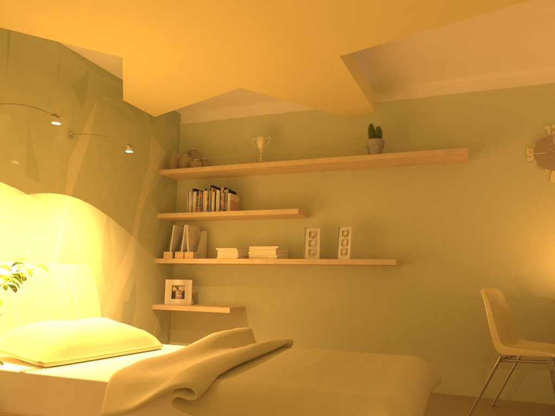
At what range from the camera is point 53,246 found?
3192 millimetres

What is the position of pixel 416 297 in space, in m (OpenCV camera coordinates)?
(1.07, 0.69, 3.71)

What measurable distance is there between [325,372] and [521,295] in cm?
208

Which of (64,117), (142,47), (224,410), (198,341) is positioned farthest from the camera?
(64,117)

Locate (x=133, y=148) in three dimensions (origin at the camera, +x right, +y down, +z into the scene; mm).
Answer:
(-1206, -500, 4012)

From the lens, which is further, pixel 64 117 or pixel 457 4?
pixel 64 117

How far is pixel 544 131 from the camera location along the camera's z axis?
3553mm

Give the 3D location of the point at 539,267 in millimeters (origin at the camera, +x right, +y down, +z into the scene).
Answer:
(1873, 429, 3443)

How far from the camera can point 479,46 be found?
128 inches

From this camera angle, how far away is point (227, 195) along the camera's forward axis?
4.16 metres

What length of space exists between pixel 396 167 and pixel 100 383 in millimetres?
2754

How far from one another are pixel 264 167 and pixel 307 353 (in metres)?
1.83

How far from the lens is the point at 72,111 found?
11.1ft

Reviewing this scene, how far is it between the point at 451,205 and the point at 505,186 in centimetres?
40

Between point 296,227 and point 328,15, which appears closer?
point 328,15

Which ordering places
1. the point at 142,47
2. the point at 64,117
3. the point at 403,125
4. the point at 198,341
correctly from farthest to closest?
the point at 403,125, the point at 64,117, the point at 142,47, the point at 198,341

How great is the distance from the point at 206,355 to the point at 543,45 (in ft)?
9.62

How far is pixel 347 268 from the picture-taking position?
3.93 metres

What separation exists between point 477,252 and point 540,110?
1.16 metres

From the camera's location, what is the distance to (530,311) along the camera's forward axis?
3.42 metres

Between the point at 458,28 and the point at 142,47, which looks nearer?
the point at 142,47

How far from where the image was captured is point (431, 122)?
385cm

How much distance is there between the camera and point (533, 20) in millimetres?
2919
